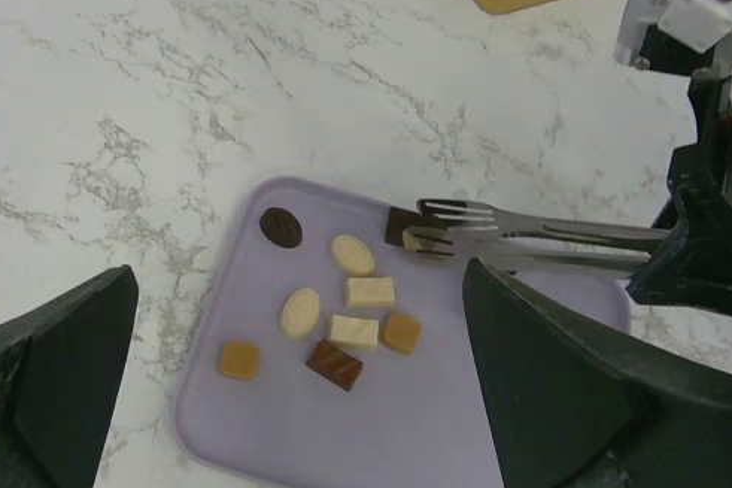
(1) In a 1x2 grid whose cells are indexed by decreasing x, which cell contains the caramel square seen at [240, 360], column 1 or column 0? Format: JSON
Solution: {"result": "column 1"}
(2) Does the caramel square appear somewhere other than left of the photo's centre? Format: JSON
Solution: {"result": "no"}
